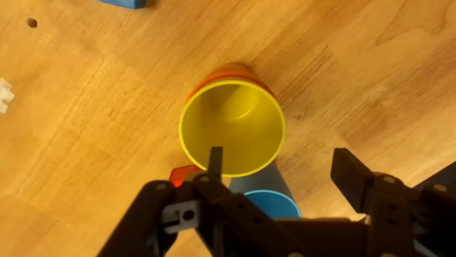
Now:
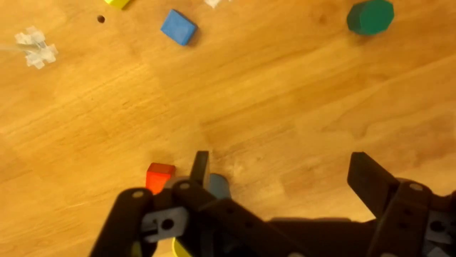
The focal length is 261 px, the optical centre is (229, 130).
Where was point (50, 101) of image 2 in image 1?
[35, 144]
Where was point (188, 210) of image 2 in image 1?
on the gripper
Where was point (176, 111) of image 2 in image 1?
[171, 99]
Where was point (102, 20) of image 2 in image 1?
[34, 24]
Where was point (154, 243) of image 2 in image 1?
on the gripper
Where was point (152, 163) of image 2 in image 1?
[173, 169]
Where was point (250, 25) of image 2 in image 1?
out of view
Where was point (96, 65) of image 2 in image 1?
[57, 82]
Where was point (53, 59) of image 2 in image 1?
[11, 95]
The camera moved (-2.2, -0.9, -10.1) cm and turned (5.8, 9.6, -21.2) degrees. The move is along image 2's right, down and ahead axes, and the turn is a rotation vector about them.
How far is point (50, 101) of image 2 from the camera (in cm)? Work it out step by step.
In image 1: (35, 144)
Lens distortion: small
Corrected for the turn = (35, 144) rotated by (-5.8, -9.6, 21.2) degrees = (-37, 83)
Parallax in x = -37 − 50 = -87 px
Pixels from centre = -37 − 229 = -266 px
Depth = (focal length × move right − pixels from centre × move ahead) / parallax = (261 × (-2.2) − (-266) × (-10.1)) / (-87) = (-574.2 − 2686.6) / (-87) = -3260.8 / (-87) = 37.5 cm
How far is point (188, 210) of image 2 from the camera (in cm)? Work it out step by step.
In image 1: it moves with the camera, so can't triangulate
Depth by eye ≈ 10.4 cm
